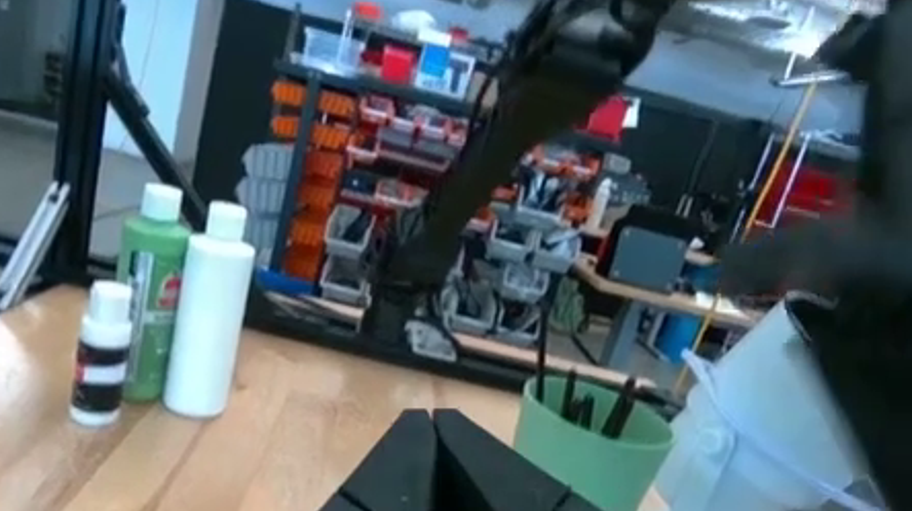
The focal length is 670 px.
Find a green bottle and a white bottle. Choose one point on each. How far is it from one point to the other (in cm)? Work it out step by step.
Green bottle: at (150, 257), depth ≈ 47.0 cm
White bottle: at (220, 255), depth ≈ 47.8 cm
Difference across the image ≈ 4.8 cm
Depth difference = 47.8 - 47.0 = 0.8 cm
Distance = sqrt(difference across the image^2 + depth difference^2) = sqrt(4.8^2 + 0.8^2) = 4.9 cm
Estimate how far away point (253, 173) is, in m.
2.670
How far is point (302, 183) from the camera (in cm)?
262.2
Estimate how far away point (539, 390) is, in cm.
37.8
